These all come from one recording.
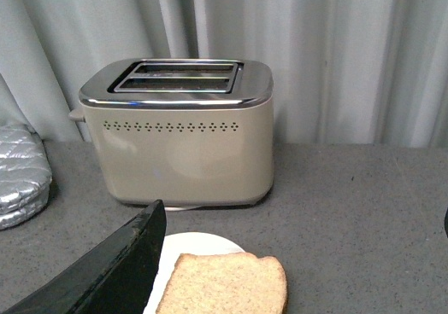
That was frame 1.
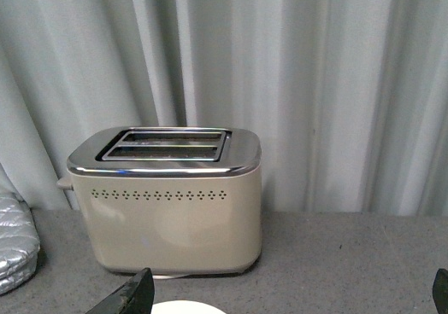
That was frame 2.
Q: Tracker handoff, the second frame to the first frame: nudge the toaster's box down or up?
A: up
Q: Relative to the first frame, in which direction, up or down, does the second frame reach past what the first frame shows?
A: up
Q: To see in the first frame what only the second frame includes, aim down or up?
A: up
